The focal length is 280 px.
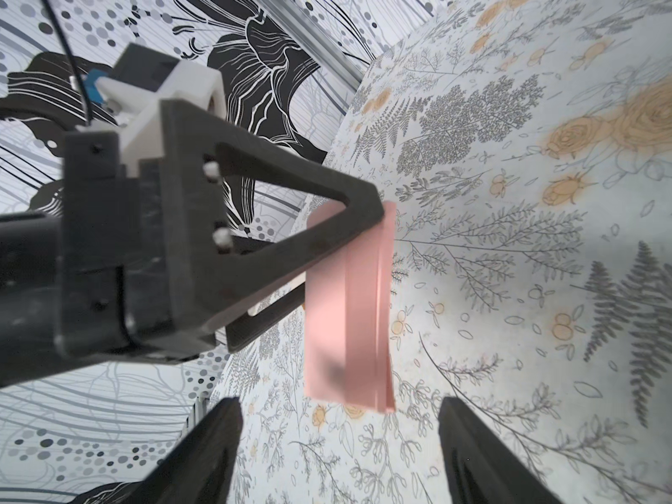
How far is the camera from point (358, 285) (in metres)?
0.110

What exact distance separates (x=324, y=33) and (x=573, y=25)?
18.84 inches

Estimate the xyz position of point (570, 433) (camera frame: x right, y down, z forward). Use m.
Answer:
(0.110, 0.080, 0.131)

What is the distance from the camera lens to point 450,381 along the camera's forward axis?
0.186m

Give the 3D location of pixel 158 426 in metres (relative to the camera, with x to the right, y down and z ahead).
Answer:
(-0.364, 0.335, 0.585)

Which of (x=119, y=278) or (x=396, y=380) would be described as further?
(x=396, y=380)

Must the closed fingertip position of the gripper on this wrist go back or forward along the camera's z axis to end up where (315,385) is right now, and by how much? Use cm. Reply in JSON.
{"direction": "forward", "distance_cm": 2.1}

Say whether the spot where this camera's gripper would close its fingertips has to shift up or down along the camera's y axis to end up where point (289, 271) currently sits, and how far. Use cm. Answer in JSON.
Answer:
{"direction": "up", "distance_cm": 4.5}

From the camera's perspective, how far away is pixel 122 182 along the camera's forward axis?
0.083 m

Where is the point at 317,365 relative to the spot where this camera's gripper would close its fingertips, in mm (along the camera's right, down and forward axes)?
(-9, -7, 21)

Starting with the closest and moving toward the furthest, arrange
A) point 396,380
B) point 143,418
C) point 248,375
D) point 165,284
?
point 165,284, point 396,380, point 248,375, point 143,418

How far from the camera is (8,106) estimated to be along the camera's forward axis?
1.365ft

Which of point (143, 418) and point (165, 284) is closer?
point (165, 284)

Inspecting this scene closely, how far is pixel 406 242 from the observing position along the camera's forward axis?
27.5cm

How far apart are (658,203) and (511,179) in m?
0.082

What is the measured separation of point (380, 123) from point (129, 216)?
40.8 centimetres

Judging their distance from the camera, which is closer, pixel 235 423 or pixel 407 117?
pixel 235 423

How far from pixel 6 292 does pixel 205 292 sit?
2.73 inches

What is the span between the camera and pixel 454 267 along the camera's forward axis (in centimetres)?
22.0

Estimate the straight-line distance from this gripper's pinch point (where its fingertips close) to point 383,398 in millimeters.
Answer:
16

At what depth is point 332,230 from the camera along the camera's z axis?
101 mm

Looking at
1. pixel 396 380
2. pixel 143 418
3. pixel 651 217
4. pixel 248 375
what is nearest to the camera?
pixel 651 217

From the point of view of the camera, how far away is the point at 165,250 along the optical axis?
73 millimetres

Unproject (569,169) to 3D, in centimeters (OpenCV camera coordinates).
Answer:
(14.9, -4.9, 17.8)

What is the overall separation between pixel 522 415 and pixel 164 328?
0.570ft

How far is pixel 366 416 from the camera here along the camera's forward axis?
231mm
